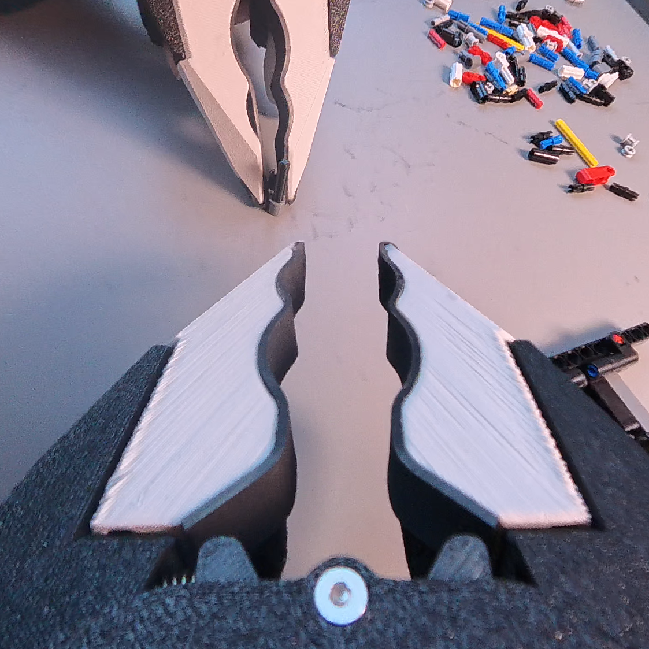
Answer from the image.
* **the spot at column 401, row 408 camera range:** 0.080m.
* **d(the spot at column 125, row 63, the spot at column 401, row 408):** 0.247m.
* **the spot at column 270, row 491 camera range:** 0.072m.
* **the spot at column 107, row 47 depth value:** 0.242m.
